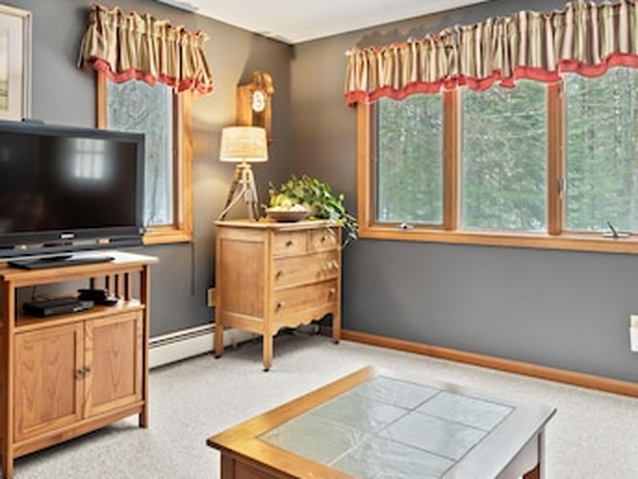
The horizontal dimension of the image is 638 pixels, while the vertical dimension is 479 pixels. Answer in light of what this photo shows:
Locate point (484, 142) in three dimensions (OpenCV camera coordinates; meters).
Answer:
(1.07, -0.65, 3.79)

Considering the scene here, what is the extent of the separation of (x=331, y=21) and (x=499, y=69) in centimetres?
125

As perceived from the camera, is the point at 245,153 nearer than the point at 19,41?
No

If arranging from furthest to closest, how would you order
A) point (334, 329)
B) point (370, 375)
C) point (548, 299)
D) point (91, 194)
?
point (334, 329)
point (548, 299)
point (91, 194)
point (370, 375)

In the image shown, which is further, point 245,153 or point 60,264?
point 245,153

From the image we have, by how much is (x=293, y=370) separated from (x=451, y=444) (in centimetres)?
210

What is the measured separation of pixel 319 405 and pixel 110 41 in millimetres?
2370

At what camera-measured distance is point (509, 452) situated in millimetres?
1543

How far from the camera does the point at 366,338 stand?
4.23m

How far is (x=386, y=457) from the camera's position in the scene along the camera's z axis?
1.47 m

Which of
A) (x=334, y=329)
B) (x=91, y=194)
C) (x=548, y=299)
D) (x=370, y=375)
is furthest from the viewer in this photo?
(x=334, y=329)

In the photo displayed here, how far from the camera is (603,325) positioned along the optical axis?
342 centimetres

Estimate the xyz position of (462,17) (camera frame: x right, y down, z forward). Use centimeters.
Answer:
(93, -147, 373)

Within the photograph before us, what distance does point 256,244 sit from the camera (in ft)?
11.8

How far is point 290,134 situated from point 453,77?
1.43m

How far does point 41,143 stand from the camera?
2.34m

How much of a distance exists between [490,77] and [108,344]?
2.73 meters

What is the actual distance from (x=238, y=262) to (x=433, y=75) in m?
1.79

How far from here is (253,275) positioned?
3.65 meters

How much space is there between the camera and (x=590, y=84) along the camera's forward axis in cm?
341

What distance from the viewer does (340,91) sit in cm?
432

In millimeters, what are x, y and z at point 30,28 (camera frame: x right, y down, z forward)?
(-1518, -1107, 2714)

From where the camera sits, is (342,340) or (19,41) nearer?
(19,41)
